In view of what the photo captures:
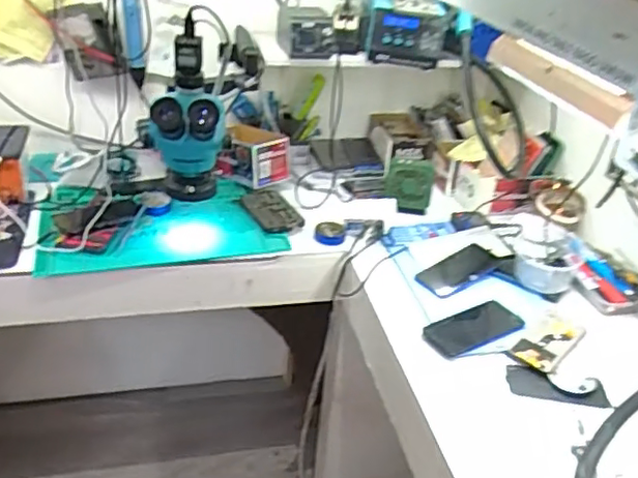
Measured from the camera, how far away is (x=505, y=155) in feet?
4.397

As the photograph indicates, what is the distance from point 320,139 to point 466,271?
20.63 inches

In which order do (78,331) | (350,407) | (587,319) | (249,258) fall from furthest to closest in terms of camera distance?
(78,331), (350,407), (249,258), (587,319)

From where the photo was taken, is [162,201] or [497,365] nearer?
[497,365]

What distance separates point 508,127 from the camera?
1447mm

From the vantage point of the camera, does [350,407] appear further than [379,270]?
Yes

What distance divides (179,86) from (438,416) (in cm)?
64.6

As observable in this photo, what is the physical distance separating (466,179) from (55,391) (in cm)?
124.9

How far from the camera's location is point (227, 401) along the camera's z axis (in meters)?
1.866

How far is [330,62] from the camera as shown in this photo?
1263 millimetres

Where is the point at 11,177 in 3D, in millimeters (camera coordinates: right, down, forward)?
(-555, -111, 1146)

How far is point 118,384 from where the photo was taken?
71.43 inches

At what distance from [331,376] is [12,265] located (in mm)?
677

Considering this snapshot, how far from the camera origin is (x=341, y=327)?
1243mm

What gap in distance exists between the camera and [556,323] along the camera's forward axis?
1009 millimetres

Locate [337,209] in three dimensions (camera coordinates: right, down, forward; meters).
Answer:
(0.037, -0.061, 1.308)

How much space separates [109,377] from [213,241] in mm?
827

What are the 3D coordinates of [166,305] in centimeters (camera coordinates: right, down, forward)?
(-27.7, 12.1, 114.9)

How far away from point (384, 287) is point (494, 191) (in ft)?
1.135

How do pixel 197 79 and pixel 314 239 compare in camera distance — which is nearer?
pixel 197 79

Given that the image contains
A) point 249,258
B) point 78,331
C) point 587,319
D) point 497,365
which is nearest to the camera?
point 497,365

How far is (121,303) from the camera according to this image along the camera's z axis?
1.122 meters

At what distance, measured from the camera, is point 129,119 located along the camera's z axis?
1.326 metres
